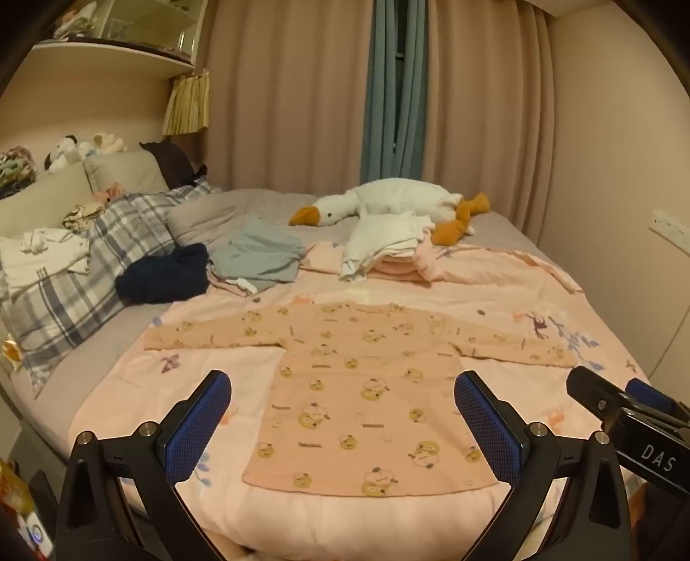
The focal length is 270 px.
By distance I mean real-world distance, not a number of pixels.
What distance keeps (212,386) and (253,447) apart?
1.018 ft

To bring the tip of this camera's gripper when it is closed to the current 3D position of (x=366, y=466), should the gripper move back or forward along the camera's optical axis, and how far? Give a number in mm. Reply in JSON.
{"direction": "forward", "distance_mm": 184}

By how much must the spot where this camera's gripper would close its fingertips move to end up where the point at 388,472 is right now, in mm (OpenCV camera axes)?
(61, 206, 175)

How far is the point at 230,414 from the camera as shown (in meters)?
0.373

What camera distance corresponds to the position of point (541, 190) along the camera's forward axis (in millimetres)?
1343

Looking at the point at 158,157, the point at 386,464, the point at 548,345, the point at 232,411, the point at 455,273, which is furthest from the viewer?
the point at 158,157

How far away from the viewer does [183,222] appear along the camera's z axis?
0.843m

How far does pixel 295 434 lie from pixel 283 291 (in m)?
0.434

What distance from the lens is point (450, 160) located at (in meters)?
1.346

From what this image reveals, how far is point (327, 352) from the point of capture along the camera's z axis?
518 millimetres

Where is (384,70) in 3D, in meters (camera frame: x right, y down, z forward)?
(0.232, -1.283, 1.102)

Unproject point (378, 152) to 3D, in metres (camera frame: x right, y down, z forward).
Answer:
(0.197, -0.825, 1.369)

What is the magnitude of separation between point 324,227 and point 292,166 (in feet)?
2.277

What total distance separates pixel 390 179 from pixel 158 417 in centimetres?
119.7

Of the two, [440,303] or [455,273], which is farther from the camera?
[455,273]

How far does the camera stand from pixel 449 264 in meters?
0.821

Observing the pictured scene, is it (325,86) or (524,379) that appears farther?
(325,86)

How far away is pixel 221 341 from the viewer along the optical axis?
520 millimetres

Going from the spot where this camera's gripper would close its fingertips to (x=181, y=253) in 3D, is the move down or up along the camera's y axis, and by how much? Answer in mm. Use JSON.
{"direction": "up", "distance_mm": 164}

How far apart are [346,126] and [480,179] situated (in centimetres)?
86.6

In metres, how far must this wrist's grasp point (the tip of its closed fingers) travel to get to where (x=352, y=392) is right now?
0.327

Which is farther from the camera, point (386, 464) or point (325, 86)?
point (325, 86)

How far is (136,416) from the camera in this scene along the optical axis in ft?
1.073

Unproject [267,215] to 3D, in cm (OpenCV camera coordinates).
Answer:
(-35.3, -37.4, 116.4)

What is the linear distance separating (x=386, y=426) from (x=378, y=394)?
0.207 feet

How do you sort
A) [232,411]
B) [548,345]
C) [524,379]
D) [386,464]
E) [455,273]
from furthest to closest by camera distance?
[455,273]
[548,345]
[524,379]
[232,411]
[386,464]

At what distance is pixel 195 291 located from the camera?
66.4 centimetres
